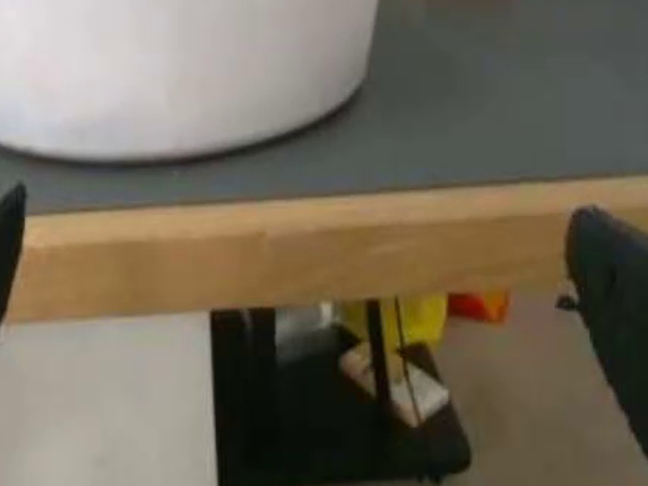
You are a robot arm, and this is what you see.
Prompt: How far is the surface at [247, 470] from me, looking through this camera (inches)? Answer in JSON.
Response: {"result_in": 48.1}

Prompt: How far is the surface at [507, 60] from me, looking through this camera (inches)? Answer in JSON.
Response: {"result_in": 14.8}

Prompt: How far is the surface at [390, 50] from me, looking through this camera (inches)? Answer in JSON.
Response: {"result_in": 15.3}

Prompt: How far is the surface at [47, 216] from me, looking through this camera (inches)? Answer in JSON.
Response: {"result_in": 9.6}

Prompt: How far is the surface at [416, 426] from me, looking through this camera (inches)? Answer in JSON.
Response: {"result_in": 52.4}

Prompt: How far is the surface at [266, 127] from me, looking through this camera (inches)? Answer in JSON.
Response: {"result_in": 11.1}

